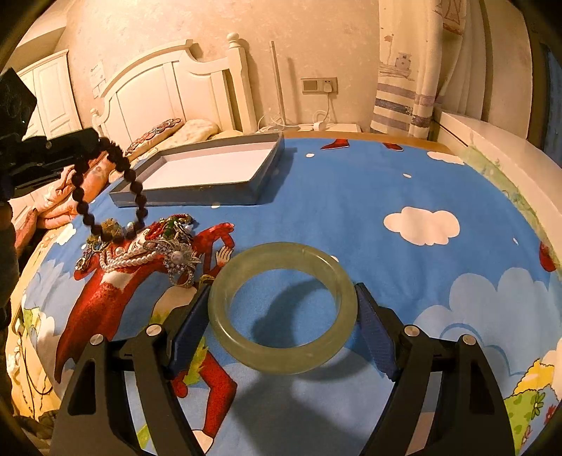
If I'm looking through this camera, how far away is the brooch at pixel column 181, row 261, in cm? Looking through the camera, the brooch at pixel column 181, row 261 is about 16.9 centimeters away.
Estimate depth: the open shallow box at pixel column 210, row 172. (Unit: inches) In camera coordinates, the open shallow box at pixel column 210, row 172 has a depth of 13.0 inches.
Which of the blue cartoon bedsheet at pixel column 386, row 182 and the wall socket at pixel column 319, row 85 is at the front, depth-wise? Of the blue cartoon bedsheet at pixel column 386, row 182 and the wall socket at pixel column 319, row 85, the one in front from the camera's view is the blue cartoon bedsheet.
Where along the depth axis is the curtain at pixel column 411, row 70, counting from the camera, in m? The curtain at pixel column 411, row 70 is at a depth of 0.459 meters.
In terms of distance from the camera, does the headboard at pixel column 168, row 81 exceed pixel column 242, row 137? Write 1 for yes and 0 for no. 1
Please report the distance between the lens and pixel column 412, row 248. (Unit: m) Measured from the camera, pixel column 412, row 248 is 0.167 meters away.
